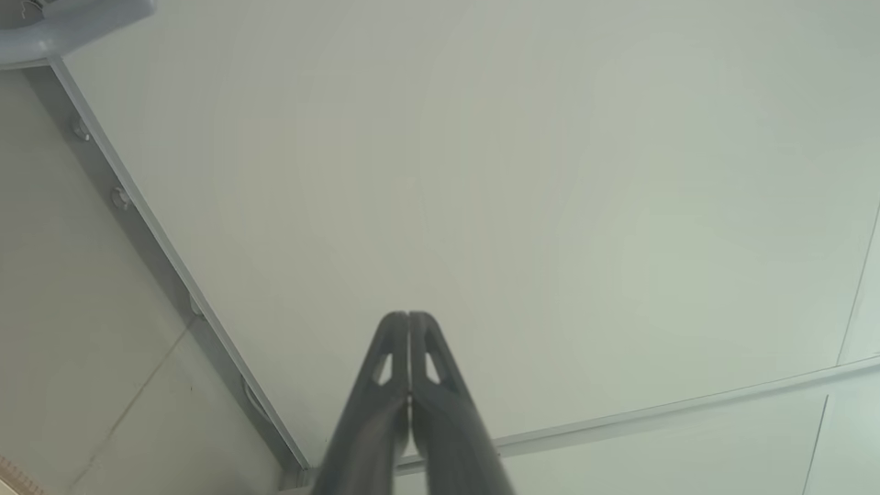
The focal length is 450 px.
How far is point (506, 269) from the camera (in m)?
0.729
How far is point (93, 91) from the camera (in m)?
0.604
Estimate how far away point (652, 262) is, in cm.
70.1
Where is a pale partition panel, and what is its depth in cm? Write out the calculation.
Pixel: (517, 171)
Edges: (147, 202), (878, 202)
Apparent size = 878 - 147 = 731 px
Real size ≈ 109.0 cm
Distance from the camera = focal length * real size / apparent size = 450 * 109.0 / 731 = 67.1 cm
